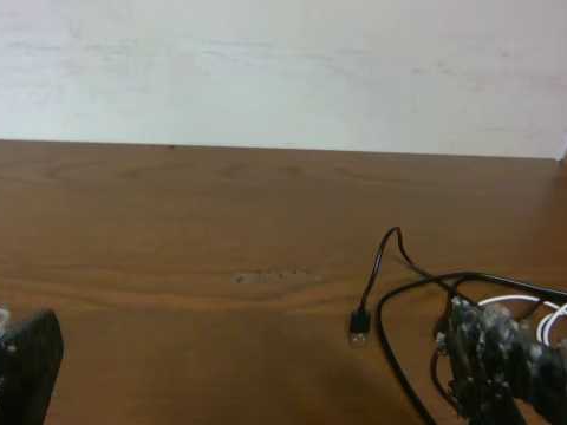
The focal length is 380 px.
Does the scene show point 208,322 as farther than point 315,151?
No

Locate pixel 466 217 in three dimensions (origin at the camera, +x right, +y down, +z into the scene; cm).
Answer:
(22.3, 0.7, 49.5)

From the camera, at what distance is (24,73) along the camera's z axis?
51.4 centimetres

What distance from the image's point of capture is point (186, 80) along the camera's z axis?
1.799 ft

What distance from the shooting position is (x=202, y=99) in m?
0.565

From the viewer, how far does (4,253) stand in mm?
348

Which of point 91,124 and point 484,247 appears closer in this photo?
point 484,247

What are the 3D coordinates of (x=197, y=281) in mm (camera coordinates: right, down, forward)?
(-79, 64, 348)

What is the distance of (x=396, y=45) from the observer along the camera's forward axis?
0.560 metres

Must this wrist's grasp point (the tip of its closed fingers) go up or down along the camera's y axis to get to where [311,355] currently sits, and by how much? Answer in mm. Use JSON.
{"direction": "down", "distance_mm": 75}

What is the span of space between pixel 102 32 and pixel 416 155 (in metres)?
0.511

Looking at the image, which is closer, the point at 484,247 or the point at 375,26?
the point at 484,247

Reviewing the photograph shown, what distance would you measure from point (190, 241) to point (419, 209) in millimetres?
290

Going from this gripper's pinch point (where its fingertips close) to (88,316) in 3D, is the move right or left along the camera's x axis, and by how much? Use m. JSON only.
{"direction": "left", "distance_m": 0.150}

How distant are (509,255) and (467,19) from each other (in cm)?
33.6

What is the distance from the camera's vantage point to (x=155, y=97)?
55.5 centimetres

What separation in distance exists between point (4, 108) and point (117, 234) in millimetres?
336

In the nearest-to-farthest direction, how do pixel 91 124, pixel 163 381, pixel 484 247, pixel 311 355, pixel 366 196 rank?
1. pixel 163 381
2. pixel 311 355
3. pixel 484 247
4. pixel 366 196
5. pixel 91 124

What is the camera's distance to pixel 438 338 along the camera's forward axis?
1.065 ft

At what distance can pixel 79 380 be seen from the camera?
9.95 inches

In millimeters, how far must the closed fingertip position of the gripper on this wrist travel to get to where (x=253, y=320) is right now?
229

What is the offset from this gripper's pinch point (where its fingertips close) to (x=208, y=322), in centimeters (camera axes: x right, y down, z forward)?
(-5.2, 5.6, 21.5)

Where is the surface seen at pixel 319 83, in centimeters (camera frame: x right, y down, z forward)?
(5.2, -19.1, 57.4)

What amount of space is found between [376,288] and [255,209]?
169 mm

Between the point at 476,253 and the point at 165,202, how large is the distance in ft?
1.166

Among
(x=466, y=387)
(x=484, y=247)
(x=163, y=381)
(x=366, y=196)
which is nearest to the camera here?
(x=466, y=387)

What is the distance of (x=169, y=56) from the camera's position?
52.7 centimetres
